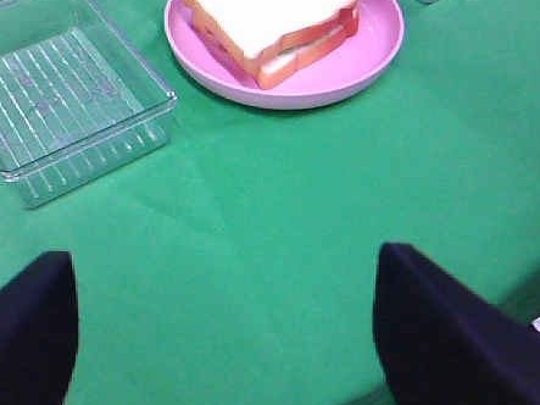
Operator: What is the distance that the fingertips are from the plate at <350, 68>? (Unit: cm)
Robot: Around 42.7 centimetres to the plate at <350, 68>.
